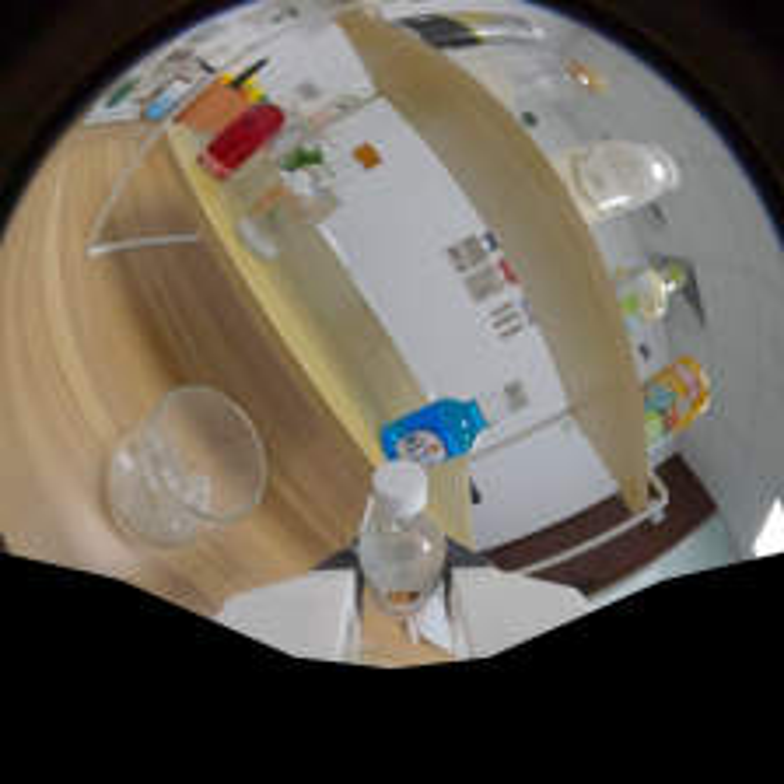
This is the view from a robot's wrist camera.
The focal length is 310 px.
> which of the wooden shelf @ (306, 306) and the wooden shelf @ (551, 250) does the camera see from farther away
wooden shelf @ (306, 306)
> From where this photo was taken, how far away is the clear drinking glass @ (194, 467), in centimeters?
16.2
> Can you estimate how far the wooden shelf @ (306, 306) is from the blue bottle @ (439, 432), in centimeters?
12.2
